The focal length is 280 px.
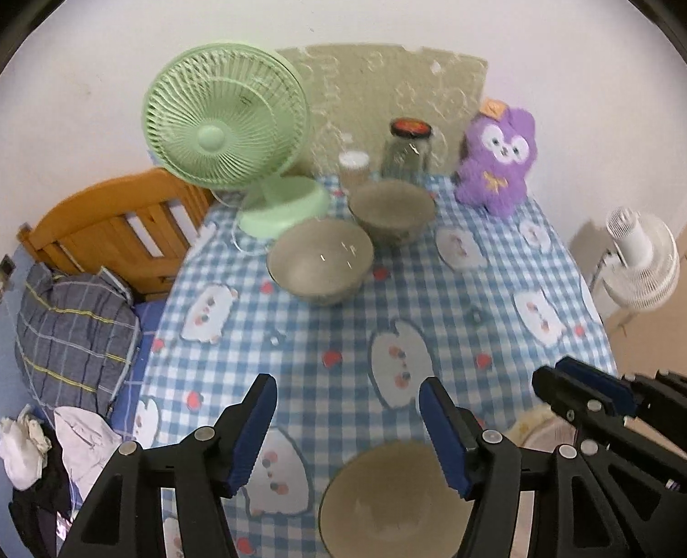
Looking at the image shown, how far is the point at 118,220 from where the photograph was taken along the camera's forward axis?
1.872ft

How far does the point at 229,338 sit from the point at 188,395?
9.4 cm

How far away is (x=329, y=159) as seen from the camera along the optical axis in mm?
529

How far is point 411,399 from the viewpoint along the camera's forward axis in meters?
0.279

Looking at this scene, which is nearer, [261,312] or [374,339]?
[374,339]

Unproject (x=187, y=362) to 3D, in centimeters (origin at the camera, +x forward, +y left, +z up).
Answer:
(31.6, 20.7, -10.6)

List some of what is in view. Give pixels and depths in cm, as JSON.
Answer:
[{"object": "table", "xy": [434, 307], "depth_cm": 35.2}, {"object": "green fan", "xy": [227, 121], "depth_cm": 24.9}]

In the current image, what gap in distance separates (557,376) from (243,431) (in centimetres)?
13.5

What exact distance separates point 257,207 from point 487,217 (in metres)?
0.419

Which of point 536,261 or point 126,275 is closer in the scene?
point 536,261

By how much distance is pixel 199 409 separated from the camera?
10.92 inches

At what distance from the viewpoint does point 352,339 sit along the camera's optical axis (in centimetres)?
33.0

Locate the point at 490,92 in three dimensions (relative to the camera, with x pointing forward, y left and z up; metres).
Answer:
(0.385, -0.269, 0.359)

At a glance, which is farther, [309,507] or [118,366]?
[118,366]

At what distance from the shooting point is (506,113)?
380 millimetres

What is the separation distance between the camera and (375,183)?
1.382 ft

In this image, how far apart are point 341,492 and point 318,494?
8.1 cm

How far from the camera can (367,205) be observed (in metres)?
0.403
